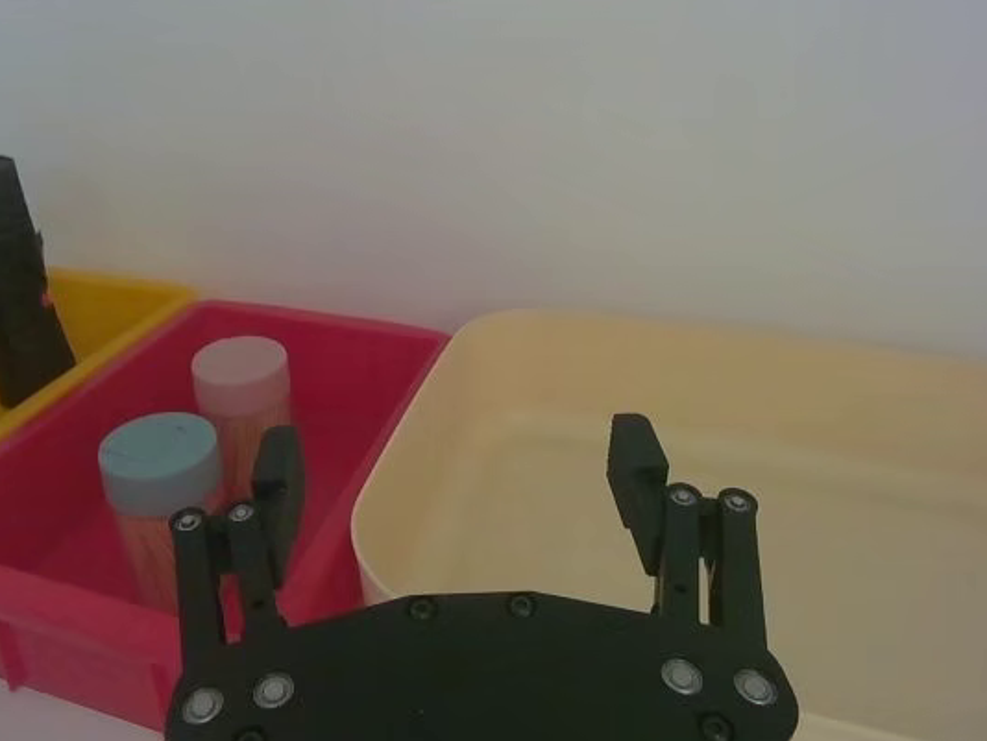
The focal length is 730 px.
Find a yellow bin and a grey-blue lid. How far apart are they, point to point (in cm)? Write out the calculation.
Yellow bin: at (109, 313), depth ≈ 50.9 cm
Grey-blue lid: at (158, 461), depth ≈ 30.2 cm
Difference in the image plane ≈ 12.6 cm
Depth difference = 50.9 - 30.2 = 20.7 cm
Distance = √(difference in the image plane² + depth difference²) = √(12.6² + 20.7²) = 24.2 cm
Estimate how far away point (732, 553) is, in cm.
14.1
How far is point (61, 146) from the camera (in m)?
0.520
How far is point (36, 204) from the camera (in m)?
0.548
